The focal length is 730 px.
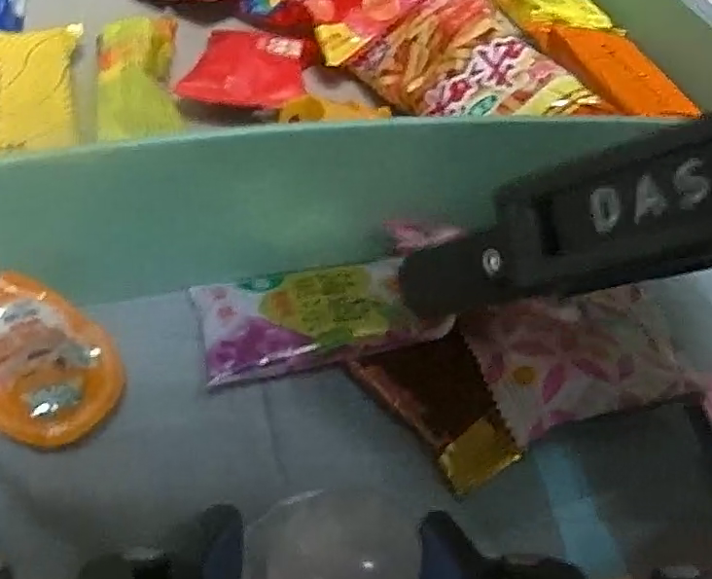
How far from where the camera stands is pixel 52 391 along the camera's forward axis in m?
0.163

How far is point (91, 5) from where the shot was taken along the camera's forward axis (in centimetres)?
31.2

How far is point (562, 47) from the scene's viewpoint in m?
0.334

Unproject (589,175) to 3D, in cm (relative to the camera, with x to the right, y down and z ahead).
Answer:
(3.8, -1.9, 11.3)

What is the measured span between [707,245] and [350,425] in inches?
4.58

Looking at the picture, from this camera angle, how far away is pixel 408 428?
7.81 inches

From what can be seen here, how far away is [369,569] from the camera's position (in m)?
0.143

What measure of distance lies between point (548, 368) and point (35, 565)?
0.467ft

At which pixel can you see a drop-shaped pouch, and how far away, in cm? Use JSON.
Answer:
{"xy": [48, 361], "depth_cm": 16.8}

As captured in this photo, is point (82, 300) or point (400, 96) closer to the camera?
point (82, 300)

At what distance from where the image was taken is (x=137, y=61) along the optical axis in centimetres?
23.7

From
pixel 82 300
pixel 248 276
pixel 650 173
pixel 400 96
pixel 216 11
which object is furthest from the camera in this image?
pixel 216 11

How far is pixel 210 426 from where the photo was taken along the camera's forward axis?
0.609 feet

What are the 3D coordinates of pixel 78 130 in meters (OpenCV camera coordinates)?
(-0.089, -0.053, 0.219)

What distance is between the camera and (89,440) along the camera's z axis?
17.4cm

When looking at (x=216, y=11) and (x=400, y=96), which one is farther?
(x=216, y=11)

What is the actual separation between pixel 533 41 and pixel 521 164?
174 millimetres

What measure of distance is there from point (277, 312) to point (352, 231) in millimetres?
37
